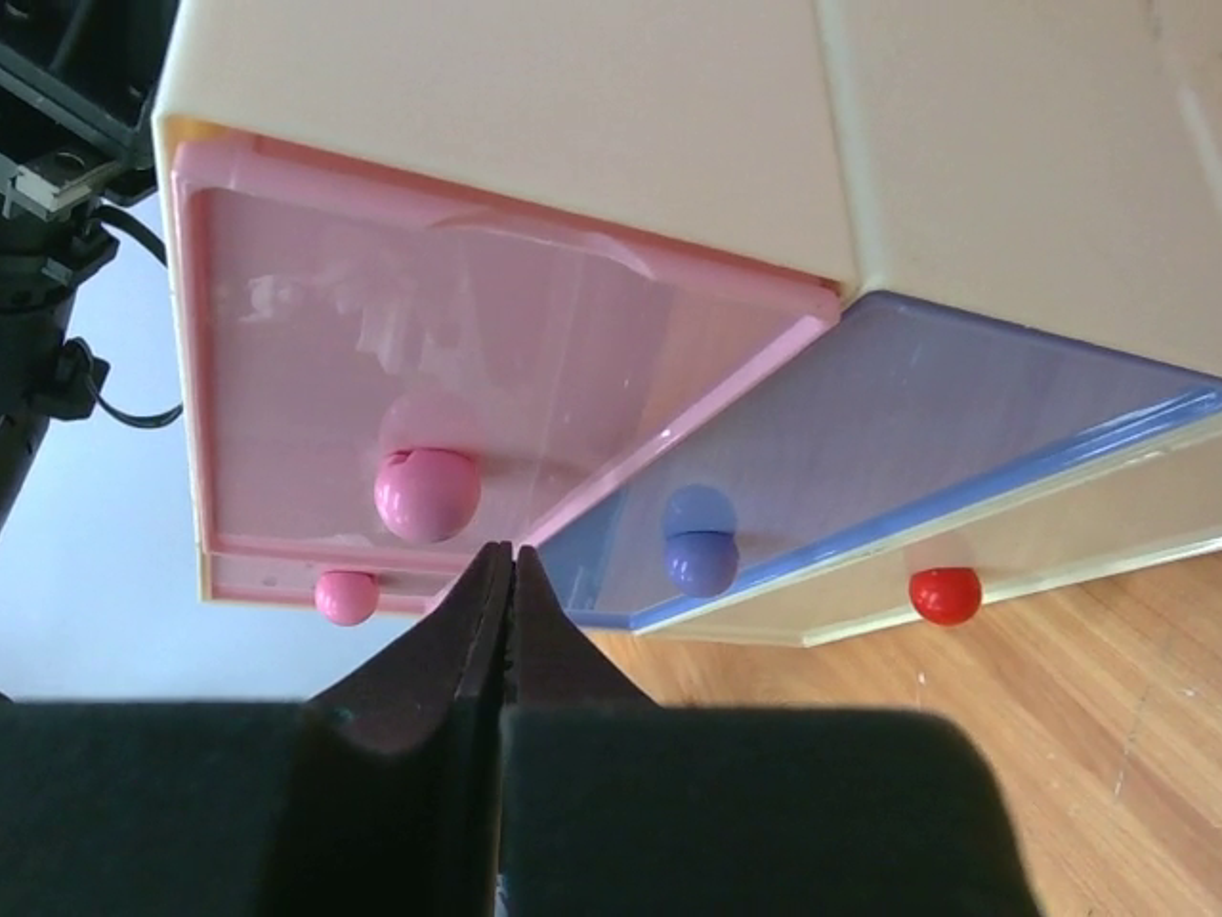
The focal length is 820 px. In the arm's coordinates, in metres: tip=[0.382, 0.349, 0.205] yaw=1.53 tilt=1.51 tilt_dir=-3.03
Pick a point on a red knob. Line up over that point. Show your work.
Red knob: at (946, 591)
Spot straight below the gripper: (1180, 672)
Error right in the image ≈ -0.027 m
Error up in the image ≈ 0.025 m
Image right, in the arm's axes = (cos(yaw), sin(yaw)) = (cos(1.53), sin(1.53)) = (0.041, 0.999)
Image up, in the arm's axes = (-sin(yaw), cos(yaw)) = (-0.999, 0.041)
Move = error right × image right + error up × image up = -0.027 × (0.041, 0.999) + 0.025 × (-0.999, 0.041) = (-0.026, -0.026) m
Goal = tip + move = (0.382, 0.349) + (-0.026, -0.026) = (0.356, 0.323) m
Distance to move = √((-0.026)² + (-0.026)²) = 0.037 m
Lined up before moving (within 0.02 m)? 0.037 ≥ 0.02, so no
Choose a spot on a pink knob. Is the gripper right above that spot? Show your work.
Pink knob: at (428, 478)
Spot straight below the gripper: (1180, 672)
Error right in the image ≈ -0.002 m
Error up in the image ≈ 0.015 m
Image right, in the arm's axes = (cos(yaw), sin(yaw)) = (cos(1.53), sin(1.53)) = (0.041, 0.999)
Image up, in the arm's axes = (-sin(yaw), cos(yaw)) = (-0.999, 0.041)
Move = error right × image right + error up × image up = -0.002 × (0.041, 0.999) + 0.015 × (-0.999, 0.041) = (-0.015, -0.001) m
Goal = tip + move = (0.382, 0.349) + (-0.015, -0.001) = (0.367, 0.348) m
Distance to move = √((-0.015)² + (-0.001)²) = 0.015 m
Lined up (within 0.02 m)? 0.015 < 0.02, so yes
